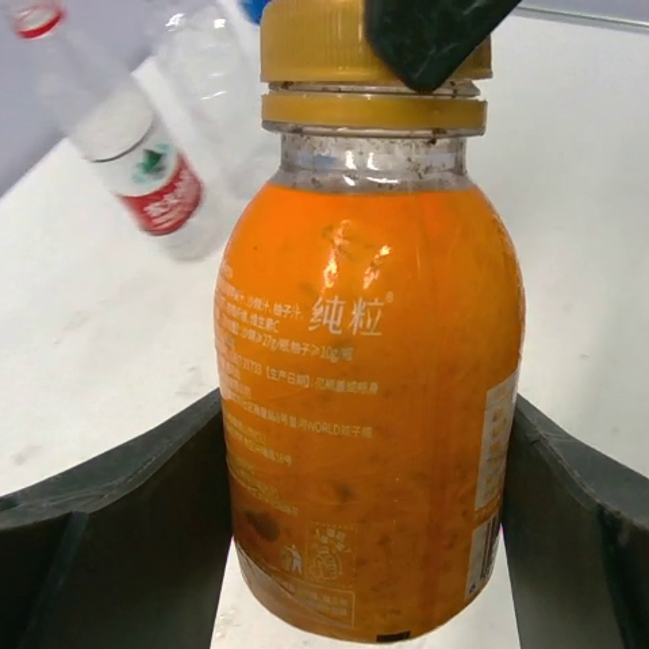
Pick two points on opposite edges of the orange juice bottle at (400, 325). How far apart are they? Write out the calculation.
True span ≈ 5.5 cm
Edge pixels: (215, 303), (521, 340)
Span in pixels = sqrt((521 - 215)^2 + (340 - 303)^2) = 308 px
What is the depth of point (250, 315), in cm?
9.7
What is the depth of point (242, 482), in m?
0.113
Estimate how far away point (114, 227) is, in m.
0.562
